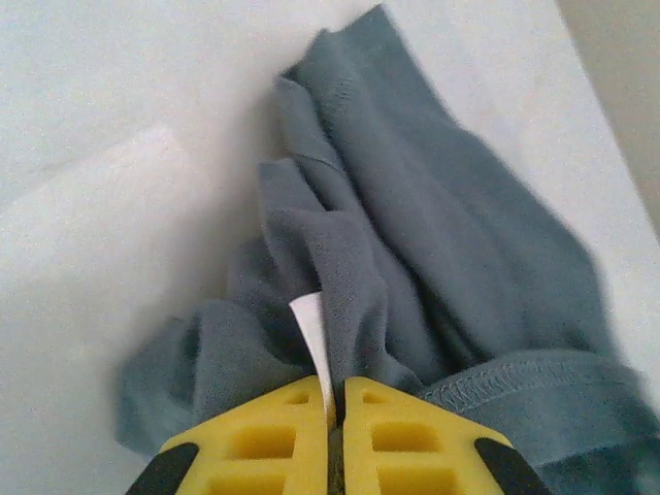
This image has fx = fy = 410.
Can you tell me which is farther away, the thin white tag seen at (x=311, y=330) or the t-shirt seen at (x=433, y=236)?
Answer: That would be the t-shirt.
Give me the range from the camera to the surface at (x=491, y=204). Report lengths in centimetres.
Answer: It's roughly 20.7 cm from the lens.
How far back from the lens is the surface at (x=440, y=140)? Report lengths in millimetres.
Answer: Roughly 199 mm from the viewpoint.
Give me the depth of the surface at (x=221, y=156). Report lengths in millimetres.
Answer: Looks like 144 mm.
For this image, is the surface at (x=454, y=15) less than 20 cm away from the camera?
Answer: No.
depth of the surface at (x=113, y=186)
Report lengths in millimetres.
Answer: 123 mm.
